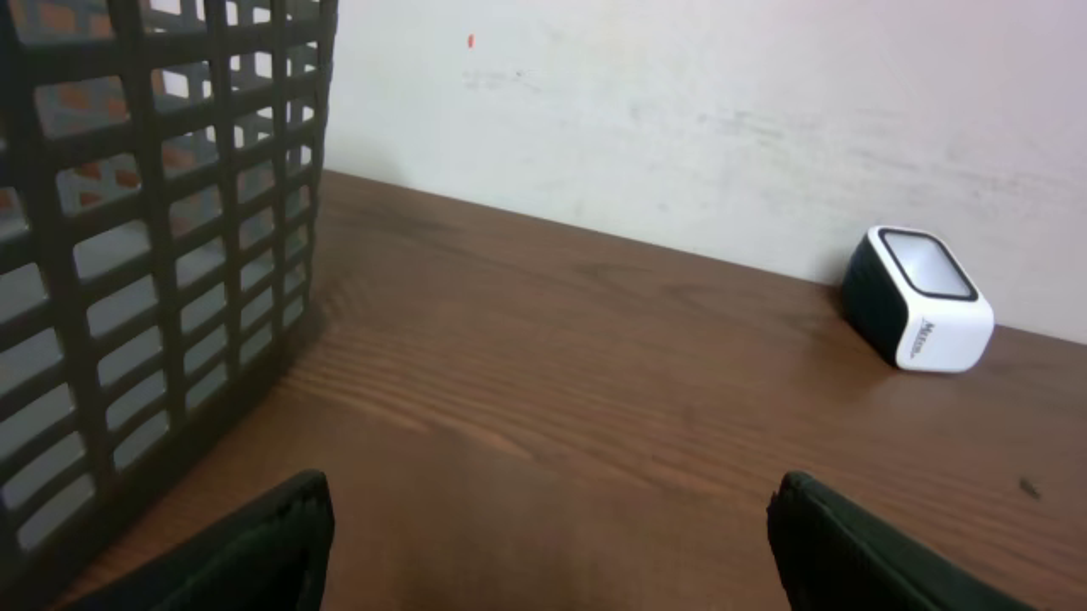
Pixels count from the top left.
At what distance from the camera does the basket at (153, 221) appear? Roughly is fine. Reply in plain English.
The z-distance from the camera to the basket at (153, 221) is 19 centimetres.

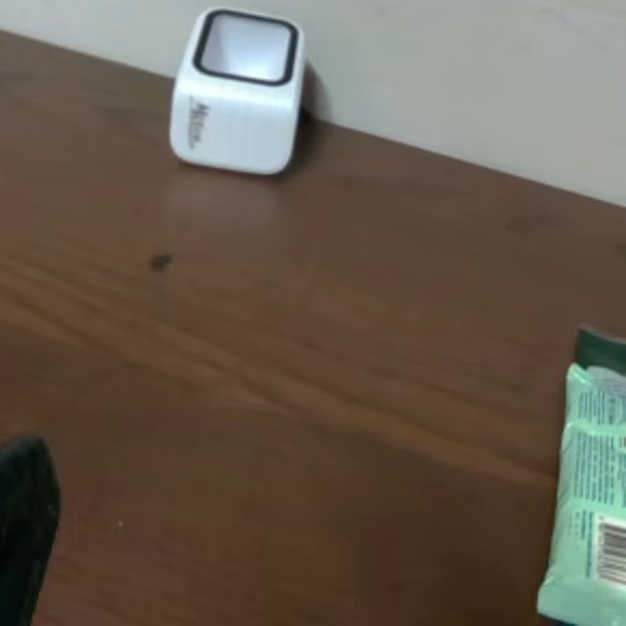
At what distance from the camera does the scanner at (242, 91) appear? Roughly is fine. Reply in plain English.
The z-distance from the camera to the scanner at (242, 91) is 49 centimetres.

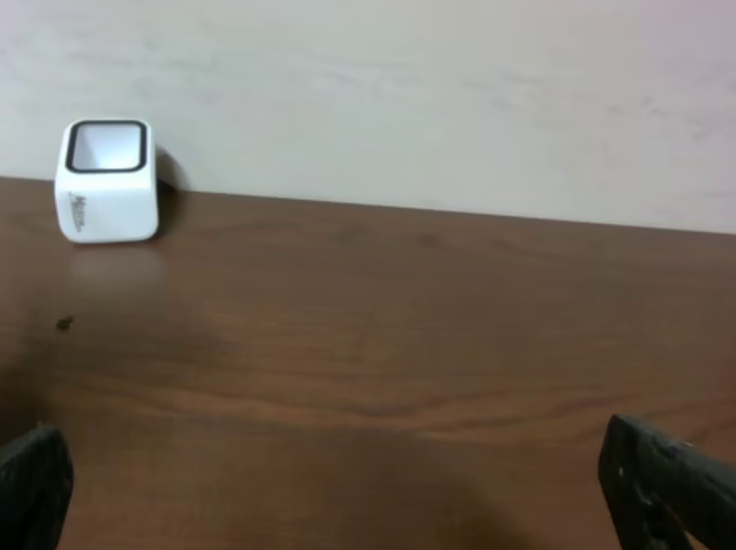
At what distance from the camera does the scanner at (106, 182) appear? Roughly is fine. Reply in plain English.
The z-distance from the camera to the scanner at (106, 182) is 46 centimetres.

